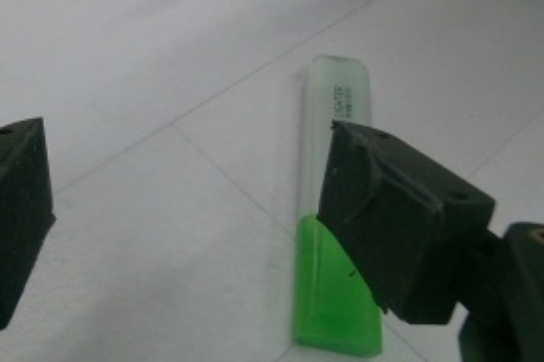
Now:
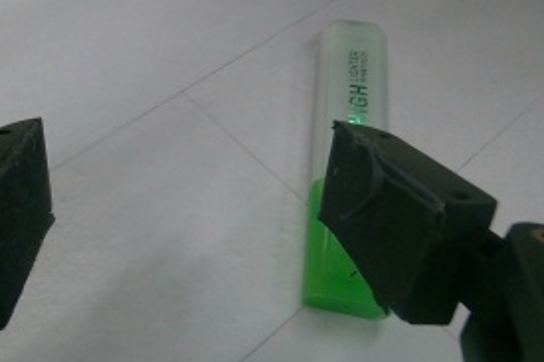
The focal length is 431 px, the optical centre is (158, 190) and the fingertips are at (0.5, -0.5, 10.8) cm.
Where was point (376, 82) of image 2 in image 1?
[361, 117]
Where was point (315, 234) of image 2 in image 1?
[304, 271]
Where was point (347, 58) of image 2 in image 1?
[332, 93]
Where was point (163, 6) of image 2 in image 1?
[151, 38]
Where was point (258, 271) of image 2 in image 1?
[248, 308]
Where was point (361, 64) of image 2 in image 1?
[345, 100]
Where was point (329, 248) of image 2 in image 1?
[318, 285]
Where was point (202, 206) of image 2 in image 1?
[191, 241]
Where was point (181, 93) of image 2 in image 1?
[169, 125]
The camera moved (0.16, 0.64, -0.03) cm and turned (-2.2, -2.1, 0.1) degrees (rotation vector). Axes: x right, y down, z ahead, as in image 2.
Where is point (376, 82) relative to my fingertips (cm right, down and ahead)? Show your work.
Match in image 1: (361, 117)
Lens distortion: small, but the parallax is too slight for a reliable depth
Depth ~ 15.8 cm
Right of the camera = (x - centre x) * depth / focal length = (376 - 158) * 15.8 / 431 = 8.0 cm
Down from the camera = (y - centre y) * depth / focal length = (82 - 190) * 15.8 / 431 = -4.0 cm
Offset = (right, down, depth) - fingertips = (8.0, -4.0, 15.8) - (0.5, -0.5, 10.8) = (7.5, -3.5, 5.0) cm
Between the fingers? no
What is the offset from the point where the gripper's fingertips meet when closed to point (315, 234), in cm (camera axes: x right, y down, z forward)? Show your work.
Match in image 1: (304, 271)
Lens distortion: small
Corrected for the turn = (304, 271) rotated by (2.2, 2.1, -0.1) degrees = (321, 255)
Parallax in y = 255 - 234 = 21 px
Pixels from centre = 255 - 190 = 65 px
Depth = (focal length * move down - pixels from centre * move ahead) / parallax = (431 * 0.64 - 65 * (-0.03)) / 21 = (275.84 - (-1.95)) / 21 = 277.79 / 21 = 13.2 cm
Right of the camera = (x - centre x) * depth / focal length = (315 - 158) * 13.2 / 431 = 4.8 cm
Down from the camera = (y - centre y) * depth / focal length = (234 - 190) * 13.2 / 431 = 1.3 cm
Offset = (right, down, depth) - fingertips = (4.8, 1.3, 13.2) - (0.5, -0.5, 10.8) = (4.3, 1.8, 2.4) cm
Between the fingers? no
